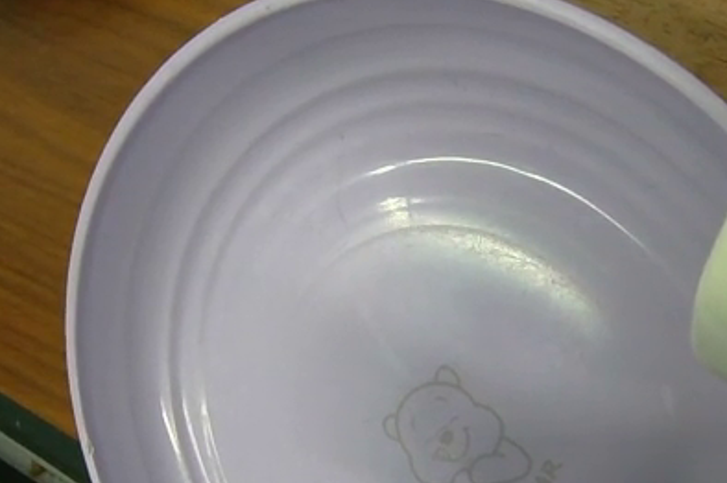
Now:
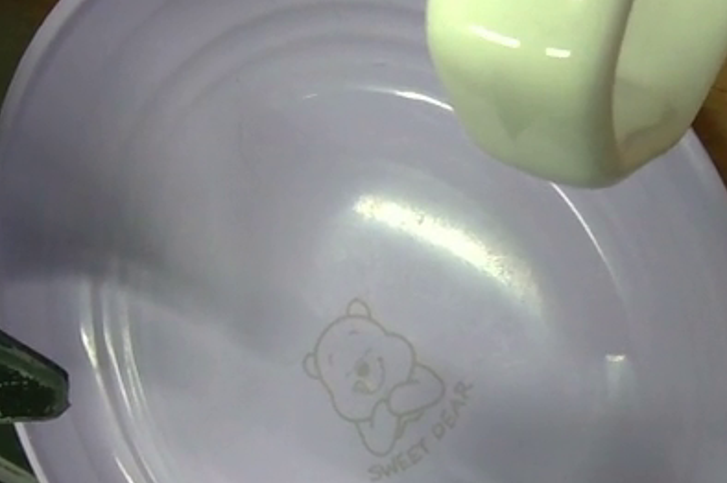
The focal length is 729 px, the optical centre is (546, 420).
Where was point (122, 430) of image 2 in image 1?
[190, 471]
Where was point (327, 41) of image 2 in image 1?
[440, 107]
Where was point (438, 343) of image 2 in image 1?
[528, 420]
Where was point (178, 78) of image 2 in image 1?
[278, 131]
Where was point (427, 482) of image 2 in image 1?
out of view
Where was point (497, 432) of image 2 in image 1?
out of view
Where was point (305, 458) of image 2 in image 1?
out of view
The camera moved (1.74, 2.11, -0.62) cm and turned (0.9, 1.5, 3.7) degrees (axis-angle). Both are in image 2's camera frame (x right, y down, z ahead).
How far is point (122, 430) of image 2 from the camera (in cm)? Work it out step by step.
In image 1: (190, 471)
Lens distortion: small
Corrected for the turn = (190, 471) rotated by (-0.9, -1.5, -3.7) degrees = (170, 507)
Shift in y = 507 - 430 = 77 px
Pixels from centre = 507 - 420 = 87 px
Depth = (focal length · move down - pixels from centre · move ahead) / shift = (729 · 2.11 - 87 · (-0.62)) / 77 = (1538.19 - (-53.94)) / 77 = 1592.13 / 77 = 20.7 cm
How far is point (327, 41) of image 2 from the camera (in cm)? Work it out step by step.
In image 1: (440, 107)
Lens distortion: small
Corrected for the turn = (440, 107) rotated by (-0.9, -1.5, -3.7) degrees = (402, 127)
Shift in y = 127 - 41 = 86 px
Pixels from centre = 127 - 420 = -293 px
Depth = (focal length · move down - pixels from centre · move ahead) / shift = (729 · 2.11 - (-293) · (-0.62)) / 86 = (1538.19 - 181.66) / 86 = 1356.53 / 86 = 15.8 cm
